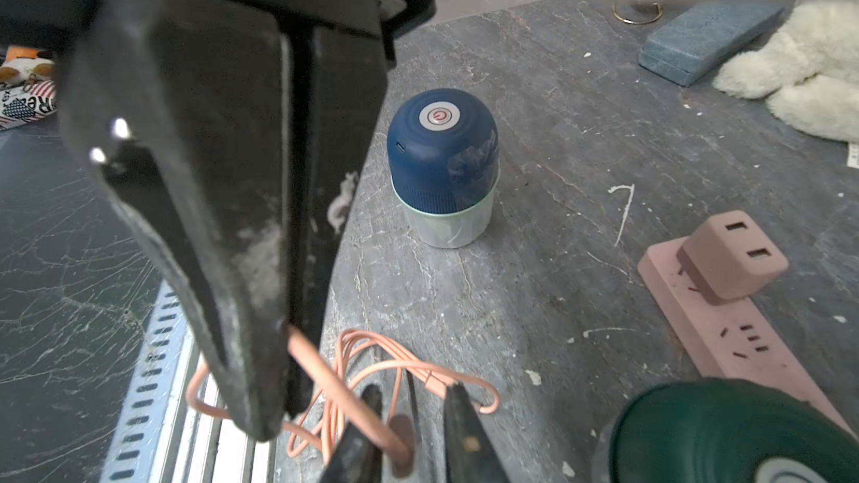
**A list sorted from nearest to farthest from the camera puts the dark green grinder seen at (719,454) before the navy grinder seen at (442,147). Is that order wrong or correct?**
Correct.

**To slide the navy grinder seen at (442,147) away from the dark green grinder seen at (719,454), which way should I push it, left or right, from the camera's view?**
Left.

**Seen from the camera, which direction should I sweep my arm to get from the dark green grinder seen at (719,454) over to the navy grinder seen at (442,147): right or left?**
Left.

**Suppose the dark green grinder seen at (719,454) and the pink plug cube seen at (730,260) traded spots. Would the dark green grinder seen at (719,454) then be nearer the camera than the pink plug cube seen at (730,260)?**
No.

